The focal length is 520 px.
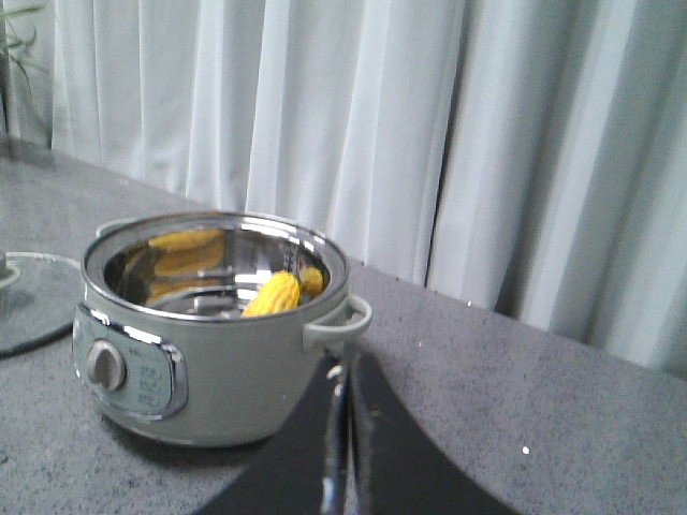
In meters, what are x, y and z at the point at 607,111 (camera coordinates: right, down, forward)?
(0.308, -0.161, 0.629)

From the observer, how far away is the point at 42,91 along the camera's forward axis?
1248mm

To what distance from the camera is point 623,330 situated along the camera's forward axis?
70.1 cm

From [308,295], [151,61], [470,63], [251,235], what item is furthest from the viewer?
[151,61]

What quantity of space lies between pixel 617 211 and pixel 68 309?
0.689 meters

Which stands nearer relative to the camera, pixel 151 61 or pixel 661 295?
pixel 661 295

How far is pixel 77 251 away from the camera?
77.4cm

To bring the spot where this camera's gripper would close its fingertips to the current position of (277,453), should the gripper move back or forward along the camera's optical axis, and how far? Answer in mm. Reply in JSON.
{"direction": "back", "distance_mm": 40}

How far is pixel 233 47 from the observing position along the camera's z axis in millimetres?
896

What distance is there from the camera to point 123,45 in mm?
1060

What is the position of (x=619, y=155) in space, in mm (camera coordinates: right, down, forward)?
(334, -112, 650)

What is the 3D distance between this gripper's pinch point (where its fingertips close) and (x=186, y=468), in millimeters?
368

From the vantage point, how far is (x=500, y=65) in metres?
0.663

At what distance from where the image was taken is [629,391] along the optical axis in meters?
0.601

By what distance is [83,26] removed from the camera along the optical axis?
3.617 ft

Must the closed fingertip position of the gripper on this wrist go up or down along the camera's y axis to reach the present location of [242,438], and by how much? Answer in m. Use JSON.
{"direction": "down", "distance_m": 0.125}

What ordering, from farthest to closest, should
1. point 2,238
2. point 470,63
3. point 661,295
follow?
point 2,238 > point 470,63 > point 661,295

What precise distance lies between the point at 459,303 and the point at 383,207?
18.2 centimetres

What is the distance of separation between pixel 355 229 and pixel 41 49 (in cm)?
90.0

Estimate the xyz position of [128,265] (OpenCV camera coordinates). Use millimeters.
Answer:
(-213, 19, 512)

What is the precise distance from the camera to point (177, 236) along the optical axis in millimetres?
559

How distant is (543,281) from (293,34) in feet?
1.717

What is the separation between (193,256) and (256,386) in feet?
0.681

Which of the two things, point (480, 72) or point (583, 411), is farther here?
point (480, 72)

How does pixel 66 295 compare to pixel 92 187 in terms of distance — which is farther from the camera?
pixel 92 187

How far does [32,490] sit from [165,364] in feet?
0.446

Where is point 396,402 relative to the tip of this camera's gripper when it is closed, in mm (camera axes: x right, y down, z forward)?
(8, -5, -26)
